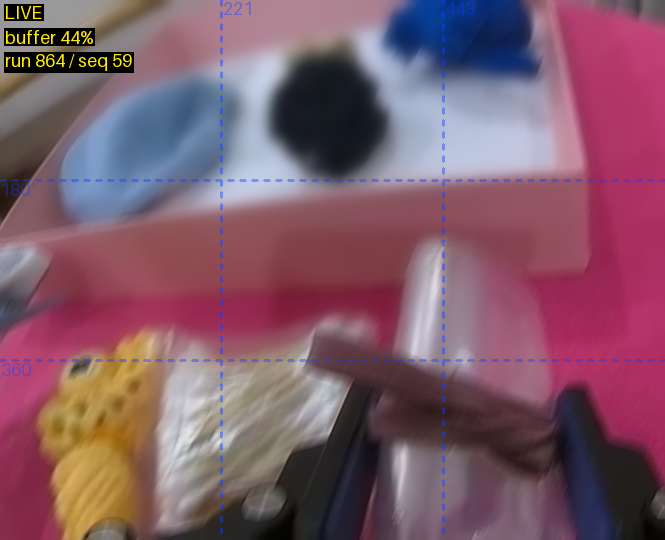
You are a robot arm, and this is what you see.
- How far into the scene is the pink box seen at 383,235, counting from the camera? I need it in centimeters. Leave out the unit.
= 16.0
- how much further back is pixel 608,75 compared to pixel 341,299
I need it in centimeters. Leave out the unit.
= 3.5
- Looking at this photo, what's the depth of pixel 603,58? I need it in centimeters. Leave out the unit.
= 22.7
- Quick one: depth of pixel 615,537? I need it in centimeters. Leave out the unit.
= 6.3
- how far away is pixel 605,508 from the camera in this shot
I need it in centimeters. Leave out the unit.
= 6.9
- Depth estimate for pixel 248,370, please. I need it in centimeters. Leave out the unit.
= 15.4
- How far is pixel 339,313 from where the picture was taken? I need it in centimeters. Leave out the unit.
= 15.8
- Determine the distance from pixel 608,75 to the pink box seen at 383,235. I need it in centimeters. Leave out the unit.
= 14.8
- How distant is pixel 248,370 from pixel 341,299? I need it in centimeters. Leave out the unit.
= 4.4
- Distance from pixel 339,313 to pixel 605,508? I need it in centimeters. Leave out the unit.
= 9.9
